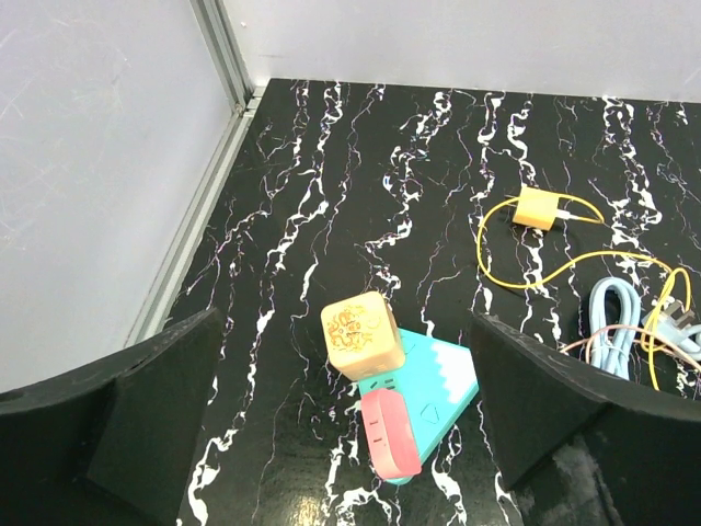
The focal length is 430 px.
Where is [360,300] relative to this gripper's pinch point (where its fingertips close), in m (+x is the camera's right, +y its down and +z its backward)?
(0.009, 0.009, -0.216)

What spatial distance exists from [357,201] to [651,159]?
1.226 feet

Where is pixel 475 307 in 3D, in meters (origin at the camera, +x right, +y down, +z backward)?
(0.131, 0.043, -0.452)

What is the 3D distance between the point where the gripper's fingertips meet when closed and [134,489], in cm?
8.0

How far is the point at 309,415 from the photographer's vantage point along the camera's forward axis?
41.0 centimetres

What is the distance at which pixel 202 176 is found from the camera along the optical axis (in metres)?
0.632

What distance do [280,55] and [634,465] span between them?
0.687m

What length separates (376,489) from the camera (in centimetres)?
37.4

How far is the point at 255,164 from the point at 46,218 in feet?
0.867

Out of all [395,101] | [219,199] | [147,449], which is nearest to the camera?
[147,449]

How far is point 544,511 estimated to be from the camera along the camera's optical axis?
3.70 inches

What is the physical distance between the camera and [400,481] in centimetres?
36.2

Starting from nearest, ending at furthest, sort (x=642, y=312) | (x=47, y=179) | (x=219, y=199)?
1. (x=47, y=179)
2. (x=642, y=312)
3. (x=219, y=199)

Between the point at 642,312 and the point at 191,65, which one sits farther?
the point at 191,65

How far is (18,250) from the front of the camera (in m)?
0.363

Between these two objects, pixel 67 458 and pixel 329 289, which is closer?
pixel 67 458

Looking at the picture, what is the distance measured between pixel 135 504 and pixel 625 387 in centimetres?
10.4

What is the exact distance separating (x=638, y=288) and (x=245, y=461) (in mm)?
434

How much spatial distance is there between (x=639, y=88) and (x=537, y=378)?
65.0 centimetres

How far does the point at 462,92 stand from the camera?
0.622 meters

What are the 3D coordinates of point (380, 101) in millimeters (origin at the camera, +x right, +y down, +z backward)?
(42, -244, -627)

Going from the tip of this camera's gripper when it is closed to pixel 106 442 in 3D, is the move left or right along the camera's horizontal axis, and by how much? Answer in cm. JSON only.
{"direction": "left", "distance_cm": 4.2}

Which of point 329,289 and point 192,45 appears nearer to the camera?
point 329,289

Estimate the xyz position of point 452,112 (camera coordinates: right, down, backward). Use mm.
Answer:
(143, -219, -604)

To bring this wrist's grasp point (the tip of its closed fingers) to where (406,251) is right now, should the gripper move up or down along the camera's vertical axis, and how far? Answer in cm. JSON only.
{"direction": "up", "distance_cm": 3.7}

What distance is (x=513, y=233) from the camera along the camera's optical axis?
49.4cm

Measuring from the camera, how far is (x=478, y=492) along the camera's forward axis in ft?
1.201
